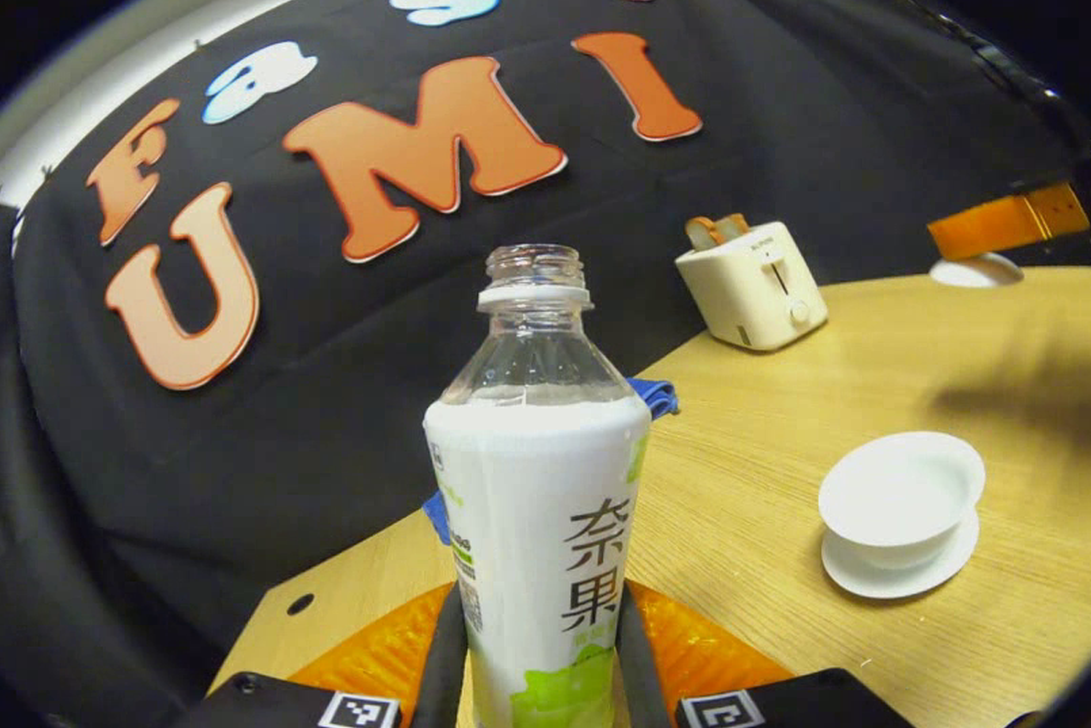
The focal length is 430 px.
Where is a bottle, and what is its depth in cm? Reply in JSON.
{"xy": [540, 419], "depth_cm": 9.0}
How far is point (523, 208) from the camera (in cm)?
58.7
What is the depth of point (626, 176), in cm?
61.8
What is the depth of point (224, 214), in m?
0.461
